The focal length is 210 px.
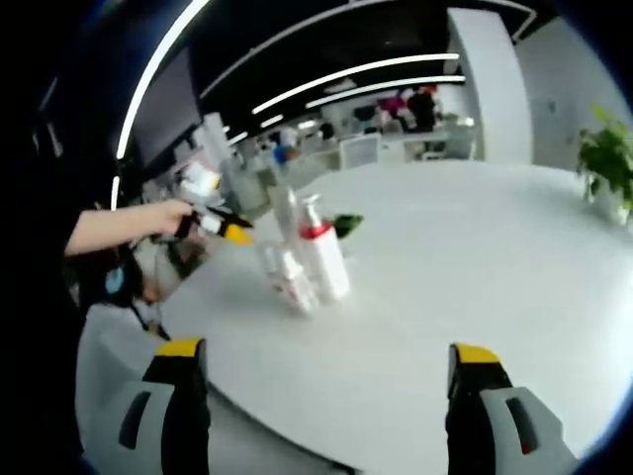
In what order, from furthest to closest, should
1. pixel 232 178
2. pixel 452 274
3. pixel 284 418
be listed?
pixel 232 178
pixel 452 274
pixel 284 418

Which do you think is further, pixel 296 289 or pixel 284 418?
pixel 296 289

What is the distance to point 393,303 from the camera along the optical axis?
28.8cm

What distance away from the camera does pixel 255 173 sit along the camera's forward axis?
10.701 ft

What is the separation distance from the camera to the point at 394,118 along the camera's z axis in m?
3.700

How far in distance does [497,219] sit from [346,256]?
369mm

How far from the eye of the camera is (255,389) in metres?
0.216

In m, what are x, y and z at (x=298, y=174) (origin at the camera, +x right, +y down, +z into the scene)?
(-0.430, -1.024, 2.775)

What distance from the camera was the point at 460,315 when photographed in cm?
23.0

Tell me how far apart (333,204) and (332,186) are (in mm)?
250

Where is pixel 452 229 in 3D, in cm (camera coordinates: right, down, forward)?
(26.4, -4.1, 39.5)

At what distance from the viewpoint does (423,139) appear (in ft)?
6.615

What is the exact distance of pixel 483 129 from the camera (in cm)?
171.7

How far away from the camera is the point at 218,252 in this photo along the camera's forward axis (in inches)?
25.53

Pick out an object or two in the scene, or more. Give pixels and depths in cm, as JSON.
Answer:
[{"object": "red collar", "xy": [316, 231], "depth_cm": 26.4}, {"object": "taller pale tube", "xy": [286, 210], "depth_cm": 28.2}, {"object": "smaller white bottle", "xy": [290, 280], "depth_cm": 26.5}]

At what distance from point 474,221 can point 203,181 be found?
566 mm

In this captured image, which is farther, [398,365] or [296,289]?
[296,289]

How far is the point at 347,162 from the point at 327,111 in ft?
11.547
